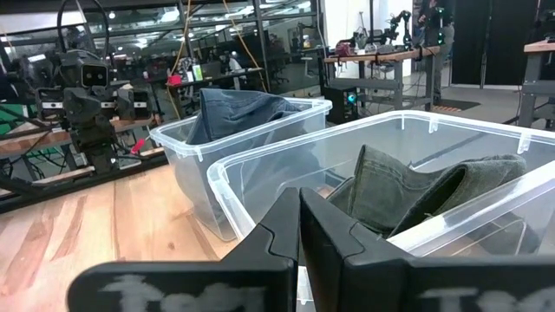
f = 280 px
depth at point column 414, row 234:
140 mm
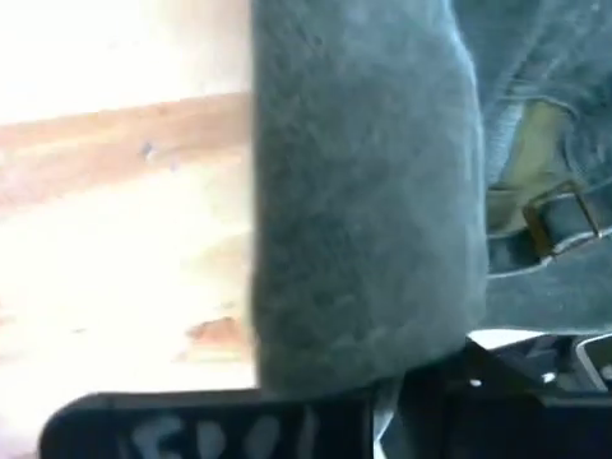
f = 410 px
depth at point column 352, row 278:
76 mm
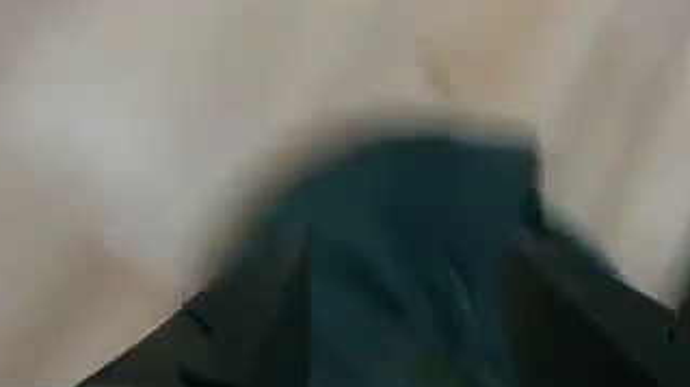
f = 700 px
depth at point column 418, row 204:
319 mm
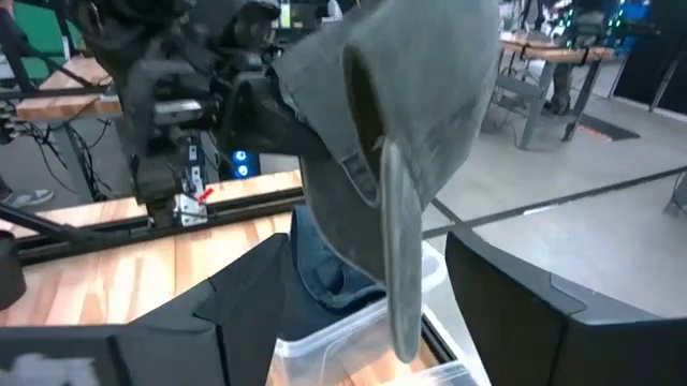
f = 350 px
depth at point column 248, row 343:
70 mm
